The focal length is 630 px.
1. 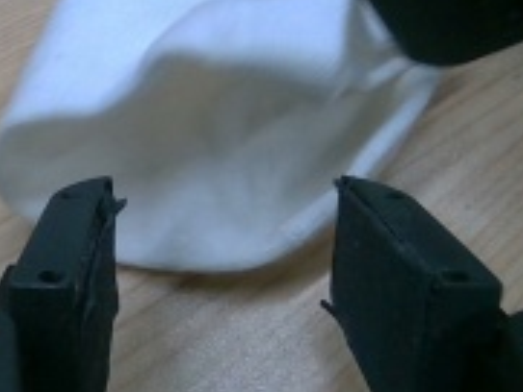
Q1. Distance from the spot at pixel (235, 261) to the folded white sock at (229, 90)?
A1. ~3.3cm

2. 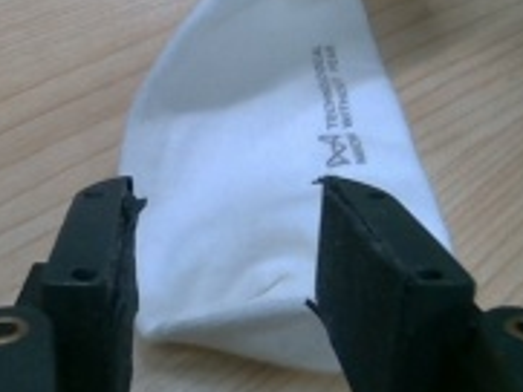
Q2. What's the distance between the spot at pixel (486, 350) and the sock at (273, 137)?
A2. ~10.3cm

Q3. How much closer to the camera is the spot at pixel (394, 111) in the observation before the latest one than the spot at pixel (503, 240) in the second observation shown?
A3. 4.3cm

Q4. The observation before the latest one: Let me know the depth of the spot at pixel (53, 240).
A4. ~7.5cm

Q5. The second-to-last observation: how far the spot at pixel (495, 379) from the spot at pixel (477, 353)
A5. ~0.3cm

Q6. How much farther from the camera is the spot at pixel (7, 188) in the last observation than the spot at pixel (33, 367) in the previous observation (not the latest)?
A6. 8.4cm

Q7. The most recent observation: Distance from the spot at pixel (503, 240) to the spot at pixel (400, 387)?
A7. ~9.7cm

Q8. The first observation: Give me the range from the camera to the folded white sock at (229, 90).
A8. ~10.8cm

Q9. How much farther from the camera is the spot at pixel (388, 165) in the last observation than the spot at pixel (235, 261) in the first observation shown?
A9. 4.4cm

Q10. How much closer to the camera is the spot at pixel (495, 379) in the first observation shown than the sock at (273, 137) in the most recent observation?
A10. 9.4cm

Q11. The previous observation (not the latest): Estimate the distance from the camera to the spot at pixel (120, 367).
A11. ~11.4cm

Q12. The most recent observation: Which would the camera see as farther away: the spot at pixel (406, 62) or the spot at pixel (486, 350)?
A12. the spot at pixel (406, 62)

